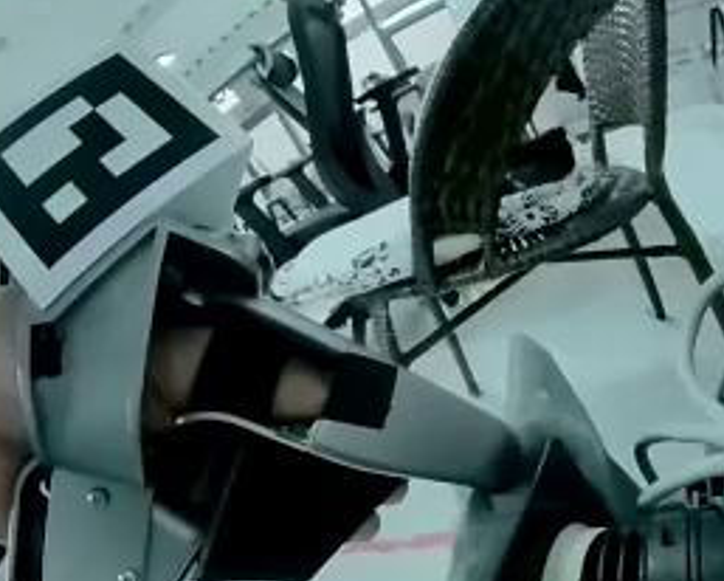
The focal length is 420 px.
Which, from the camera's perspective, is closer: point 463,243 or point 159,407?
point 159,407

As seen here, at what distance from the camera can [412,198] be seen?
33.9 centimetres

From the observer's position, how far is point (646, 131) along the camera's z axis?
0.38 meters

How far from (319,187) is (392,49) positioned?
355.3cm

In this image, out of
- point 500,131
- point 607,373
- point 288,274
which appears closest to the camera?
point 500,131

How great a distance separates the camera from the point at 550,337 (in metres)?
0.88

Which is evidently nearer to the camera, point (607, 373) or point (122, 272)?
point (122, 272)

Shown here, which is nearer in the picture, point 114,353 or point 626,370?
point 114,353

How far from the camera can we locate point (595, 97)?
54.9 centimetres

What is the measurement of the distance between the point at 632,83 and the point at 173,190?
485mm

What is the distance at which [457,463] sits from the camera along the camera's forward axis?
0.12 m

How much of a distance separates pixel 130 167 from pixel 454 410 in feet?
0.34

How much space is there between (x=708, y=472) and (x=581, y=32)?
30.9 cm

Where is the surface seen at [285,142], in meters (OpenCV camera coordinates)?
(-0.903, -1.709, 5.260)

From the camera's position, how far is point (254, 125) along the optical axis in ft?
17.30

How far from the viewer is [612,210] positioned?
37.3cm

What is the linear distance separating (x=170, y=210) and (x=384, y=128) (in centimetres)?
147.6

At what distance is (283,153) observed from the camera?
533.1 cm

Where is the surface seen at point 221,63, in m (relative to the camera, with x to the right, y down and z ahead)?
(-1.639, -2.555, 4.974)

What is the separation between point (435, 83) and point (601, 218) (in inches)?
7.82

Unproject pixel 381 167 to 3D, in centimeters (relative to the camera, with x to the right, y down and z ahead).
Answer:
(4.8, -35.3, 128.6)

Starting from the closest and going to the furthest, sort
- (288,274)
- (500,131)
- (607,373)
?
(500,131) < (288,274) < (607,373)

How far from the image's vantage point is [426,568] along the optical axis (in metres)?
0.54
